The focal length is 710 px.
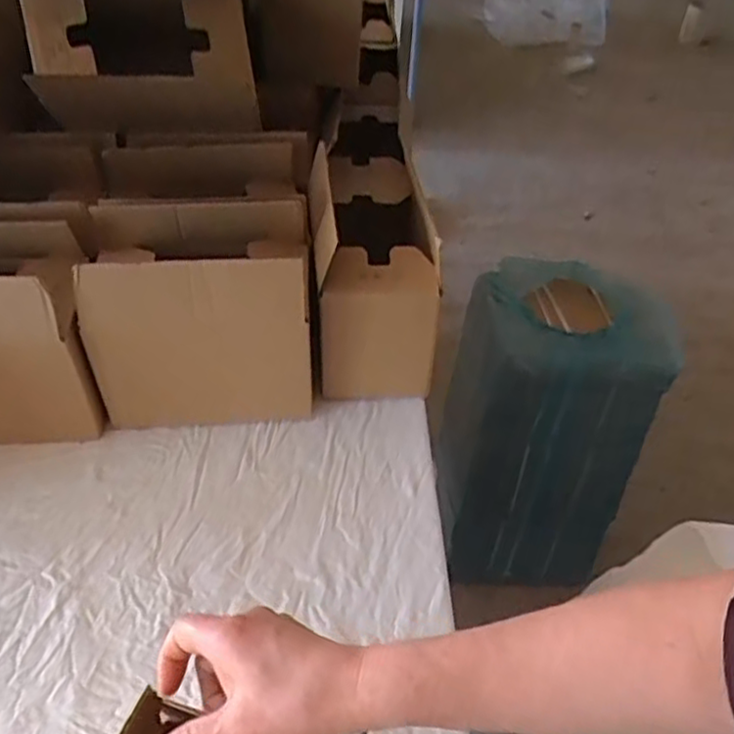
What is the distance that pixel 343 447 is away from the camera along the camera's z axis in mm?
827

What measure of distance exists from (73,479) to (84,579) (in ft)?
0.433

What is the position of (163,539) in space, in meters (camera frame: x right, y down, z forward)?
(-0.207, 0.176, 0.727)

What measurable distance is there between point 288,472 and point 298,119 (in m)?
0.581

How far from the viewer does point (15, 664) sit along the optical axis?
63.0cm

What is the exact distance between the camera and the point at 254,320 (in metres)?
0.759

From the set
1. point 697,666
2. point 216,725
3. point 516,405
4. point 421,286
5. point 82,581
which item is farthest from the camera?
point 516,405

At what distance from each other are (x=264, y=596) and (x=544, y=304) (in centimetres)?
81.0

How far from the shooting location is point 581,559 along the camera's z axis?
1416 mm

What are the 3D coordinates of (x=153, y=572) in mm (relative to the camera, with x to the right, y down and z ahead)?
(-210, 201, 700)

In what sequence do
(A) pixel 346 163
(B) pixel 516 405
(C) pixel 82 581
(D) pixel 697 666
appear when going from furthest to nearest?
(B) pixel 516 405, (A) pixel 346 163, (C) pixel 82 581, (D) pixel 697 666

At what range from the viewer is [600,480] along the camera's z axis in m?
1.311

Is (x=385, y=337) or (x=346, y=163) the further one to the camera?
(x=346, y=163)

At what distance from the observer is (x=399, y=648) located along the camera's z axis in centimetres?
38.0

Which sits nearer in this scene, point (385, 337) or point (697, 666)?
point (697, 666)

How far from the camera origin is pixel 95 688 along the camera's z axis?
0.618 m

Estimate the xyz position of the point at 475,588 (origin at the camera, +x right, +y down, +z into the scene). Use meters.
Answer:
(0.221, 0.454, 1.459)

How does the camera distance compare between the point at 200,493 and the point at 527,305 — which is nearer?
the point at 200,493

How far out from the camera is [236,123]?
85.1 centimetres

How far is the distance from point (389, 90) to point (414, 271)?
468mm

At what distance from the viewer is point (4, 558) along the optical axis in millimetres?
706

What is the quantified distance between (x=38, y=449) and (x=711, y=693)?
71.6 cm

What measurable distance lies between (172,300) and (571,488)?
887mm
